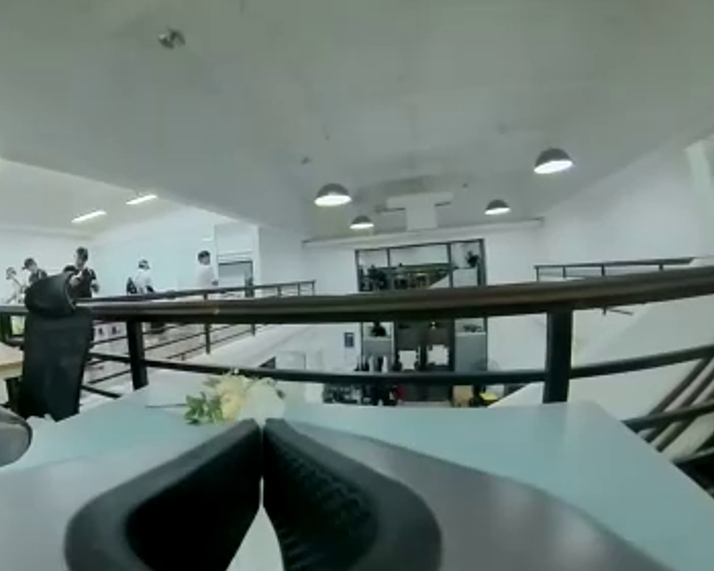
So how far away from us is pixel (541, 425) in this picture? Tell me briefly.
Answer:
Along the camera's viewing axis, pixel (541, 425) is 0.58 m out.
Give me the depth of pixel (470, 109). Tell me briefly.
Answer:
Pixel (470, 109) sits 4.03 m from the camera.
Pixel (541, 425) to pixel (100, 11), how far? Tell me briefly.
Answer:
The segment joining pixel (541, 425) and pixel (100, 11) has a length of 3.54 m.
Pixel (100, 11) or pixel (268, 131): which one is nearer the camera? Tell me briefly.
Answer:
Looking at pixel (100, 11) and pixel (268, 131), what sits nearer the lens is pixel (100, 11).
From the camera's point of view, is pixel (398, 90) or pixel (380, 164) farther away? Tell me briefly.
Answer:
Out of pixel (380, 164) and pixel (398, 90), the one further from the camera is pixel (380, 164).
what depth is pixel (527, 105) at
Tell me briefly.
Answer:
The distance between the lens and pixel (527, 105) is 3.91 m.
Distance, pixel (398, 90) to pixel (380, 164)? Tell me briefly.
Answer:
The distance separating pixel (398, 90) and pixel (380, 164) is roughly 1.79 m.
